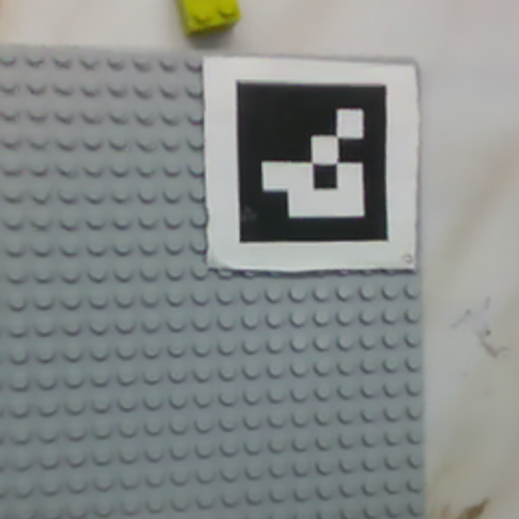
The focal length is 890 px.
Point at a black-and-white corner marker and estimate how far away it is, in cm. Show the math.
Position in the image: (313, 125)
Edges: (311, 60), (311, 270)
Size in the image = 270 − 60 = 210 px
Real size ≈ 6.6 cm
Depth = focal length × real size ÷ size in the image = 890 × 6.6 ÷ 210 = 28.0 cm
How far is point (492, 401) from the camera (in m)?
0.305
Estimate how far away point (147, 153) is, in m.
0.274
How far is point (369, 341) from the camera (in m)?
0.293
